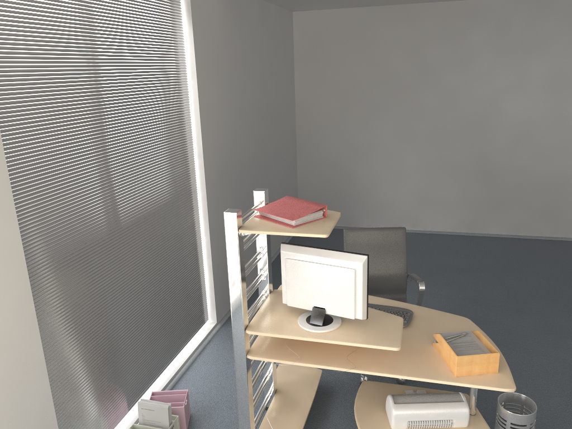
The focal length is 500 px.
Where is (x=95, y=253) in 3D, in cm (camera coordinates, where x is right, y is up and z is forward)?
(-112, -23, 292)

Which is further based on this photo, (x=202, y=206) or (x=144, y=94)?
(x=202, y=206)

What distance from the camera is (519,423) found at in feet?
9.11

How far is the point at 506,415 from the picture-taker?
2.81 metres

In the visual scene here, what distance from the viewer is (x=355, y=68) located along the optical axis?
657cm

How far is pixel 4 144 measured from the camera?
225 cm

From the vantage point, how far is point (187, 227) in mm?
4065

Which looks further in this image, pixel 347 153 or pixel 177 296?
pixel 347 153

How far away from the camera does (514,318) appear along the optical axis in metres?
4.53

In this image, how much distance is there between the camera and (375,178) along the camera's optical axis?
6913 millimetres

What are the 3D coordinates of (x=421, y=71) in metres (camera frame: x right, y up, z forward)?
(1.74, 1.84, 6.37)

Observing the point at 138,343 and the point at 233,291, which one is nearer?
the point at 233,291

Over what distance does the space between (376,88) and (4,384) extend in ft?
18.2

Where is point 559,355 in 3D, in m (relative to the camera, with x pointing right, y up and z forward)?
(2.18, -1.12, 3.95)

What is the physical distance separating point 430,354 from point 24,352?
6.78ft

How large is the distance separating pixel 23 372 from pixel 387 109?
5440mm

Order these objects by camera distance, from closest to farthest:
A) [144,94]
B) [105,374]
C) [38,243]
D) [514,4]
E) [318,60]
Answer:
[38,243] → [105,374] → [144,94] → [514,4] → [318,60]

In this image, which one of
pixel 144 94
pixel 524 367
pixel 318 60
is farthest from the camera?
pixel 318 60

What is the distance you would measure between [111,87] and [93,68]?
7.3 inches

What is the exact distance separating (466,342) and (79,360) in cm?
216

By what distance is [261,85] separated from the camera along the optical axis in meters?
5.49

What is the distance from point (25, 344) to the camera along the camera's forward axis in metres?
2.34

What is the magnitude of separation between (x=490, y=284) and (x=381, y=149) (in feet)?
7.83
